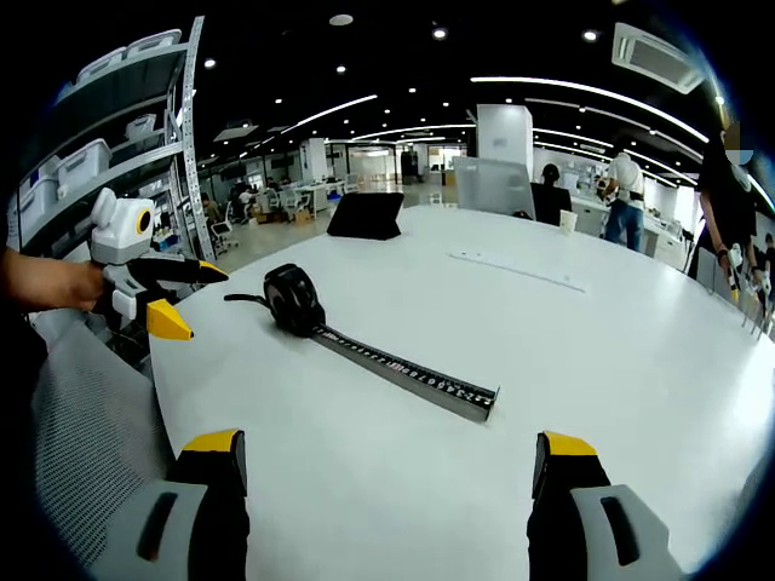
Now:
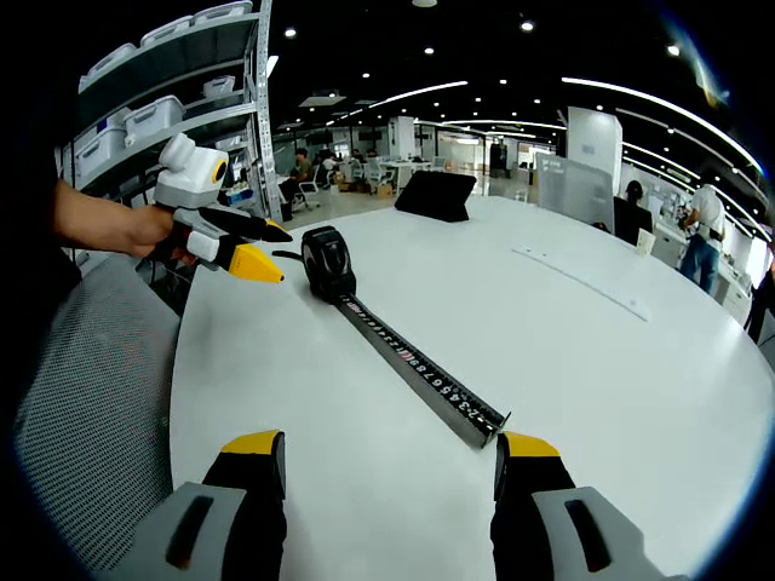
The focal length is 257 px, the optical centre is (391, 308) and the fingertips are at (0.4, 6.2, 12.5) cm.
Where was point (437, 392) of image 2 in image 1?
[435, 389]
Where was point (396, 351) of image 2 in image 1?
[386, 365]
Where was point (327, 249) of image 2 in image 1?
[296, 286]
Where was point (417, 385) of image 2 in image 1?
[414, 388]
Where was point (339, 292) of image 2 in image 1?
[311, 324]
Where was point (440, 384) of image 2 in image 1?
[434, 382]
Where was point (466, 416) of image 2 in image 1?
[466, 400]
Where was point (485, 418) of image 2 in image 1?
[481, 397]
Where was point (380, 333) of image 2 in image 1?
[365, 353]
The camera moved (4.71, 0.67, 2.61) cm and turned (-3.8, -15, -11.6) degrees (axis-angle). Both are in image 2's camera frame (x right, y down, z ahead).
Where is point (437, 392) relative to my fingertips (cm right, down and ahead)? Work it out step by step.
Same point in image 1: (435, 389)
Lens distortion: small
Without the rotation = (435, 389) rotated by (3.8, 15, 11.6) degrees = (490, 390)
Shift in x = 490 - 437 = 53 px
Pixels from centre = 490 - 391 = 99 px
Depth = (focal length * move right - pixels from centre * move ahead) / shift = (257 * 4.71 - 99 * 2.61) / 53 = (1210.47 - 258.39) / 53 = 952.08 / 53 = 18.0 cm
Right of the camera ~ 3.4 cm
Down from the camera ~ 6.2 cm
Offset = (right, down, depth) - fingertips = (3.4, 6.2, 18.0) - (0.4, 6.2, 12.5) = (3.0, 0.0, 5.5) cm
Would closing now pinch that exact spot? no
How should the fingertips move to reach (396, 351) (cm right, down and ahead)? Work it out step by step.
Same point in image 1: (386, 365)
Lens distortion: small
Without the rotation = (386, 365) rotated by (3.8, 15, 11.6) degrees = (444, 353)
Shift in x = 444 - 396 = 48 px
Pixels from centre = 444 - 391 = 53 px
Depth = (focal length * move right - pixels from centre * move ahead) / shift = (257 * 4.71 - 53 * 2.61) / 48 = (1210.47 - 138.33) / 48 = 1072.14 / 48 = 22.3 cm
Right of the camera = (x - centre x) * depth / focal length = (396 - 391) * 22.3 / 257 = 0.4 cm
Down from the camera = (y - centre y) * depth / focal length = (351 - 308) * 22.3 / 257 = 3.7 cm
Offset = (right, down, depth) - fingertips = (0.4, 3.7, 22.3) - (0.4, 6.2, 12.5) = (0.0, -2.5, 9.8) cm
Would closing now pinch that exact spot? no
